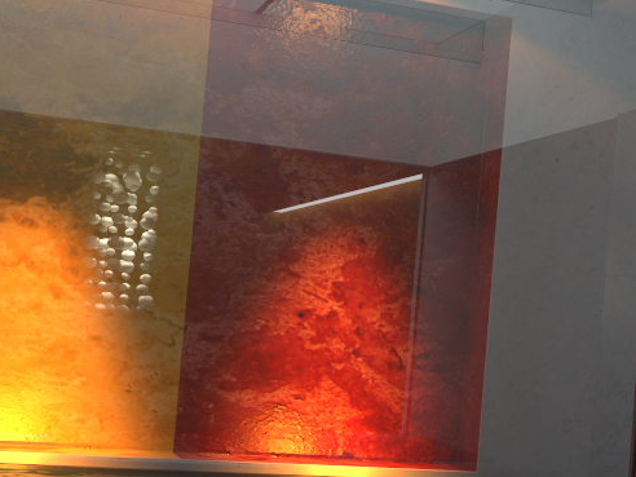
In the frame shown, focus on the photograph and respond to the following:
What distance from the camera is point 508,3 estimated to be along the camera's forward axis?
655 cm

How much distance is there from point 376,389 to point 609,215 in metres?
1.75

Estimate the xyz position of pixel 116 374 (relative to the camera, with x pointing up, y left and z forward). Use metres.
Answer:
(-0.69, 1.02, 5.80)

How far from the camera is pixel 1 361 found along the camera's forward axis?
5.63 meters

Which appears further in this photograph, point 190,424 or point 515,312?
point 515,312

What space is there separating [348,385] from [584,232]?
1.68 m

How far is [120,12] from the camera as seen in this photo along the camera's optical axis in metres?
5.89

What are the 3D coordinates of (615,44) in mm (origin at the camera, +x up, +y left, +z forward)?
(1135, -1748, 6752)

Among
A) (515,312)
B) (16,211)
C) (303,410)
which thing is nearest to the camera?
(16,211)

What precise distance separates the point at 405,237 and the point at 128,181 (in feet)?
5.03

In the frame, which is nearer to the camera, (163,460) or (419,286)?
(163,460)

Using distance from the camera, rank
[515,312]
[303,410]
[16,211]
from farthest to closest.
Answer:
[515,312]
[303,410]
[16,211]

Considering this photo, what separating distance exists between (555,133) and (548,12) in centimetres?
70

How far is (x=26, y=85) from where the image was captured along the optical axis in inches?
226

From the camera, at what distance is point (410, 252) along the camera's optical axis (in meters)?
6.31

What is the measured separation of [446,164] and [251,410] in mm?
1736

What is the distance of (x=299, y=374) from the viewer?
20.0 ft

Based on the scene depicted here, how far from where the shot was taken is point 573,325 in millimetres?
6591

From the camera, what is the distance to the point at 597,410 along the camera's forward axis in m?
6.62

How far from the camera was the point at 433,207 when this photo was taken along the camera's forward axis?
6360 millimetres

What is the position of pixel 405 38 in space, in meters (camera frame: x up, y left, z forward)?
(1.10, -0.48, 6.35)

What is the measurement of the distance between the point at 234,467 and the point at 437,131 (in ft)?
7.04

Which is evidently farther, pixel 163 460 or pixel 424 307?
pixel 424 307
